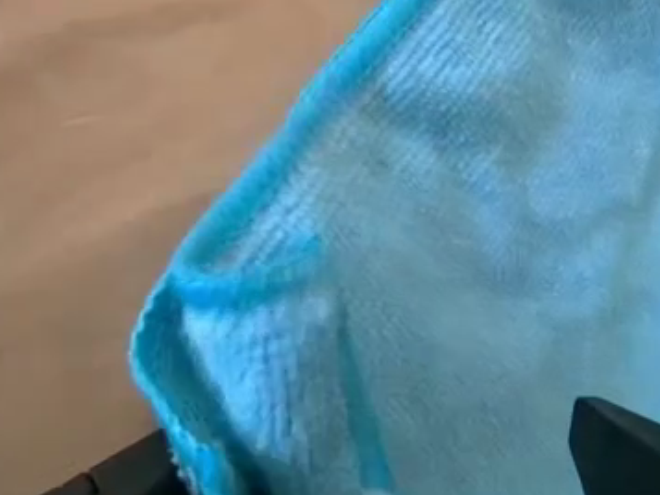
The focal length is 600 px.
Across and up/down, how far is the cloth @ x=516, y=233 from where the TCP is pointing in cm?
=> right 2.4 cm, up 2.9 cm
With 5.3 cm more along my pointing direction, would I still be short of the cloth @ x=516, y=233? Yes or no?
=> no
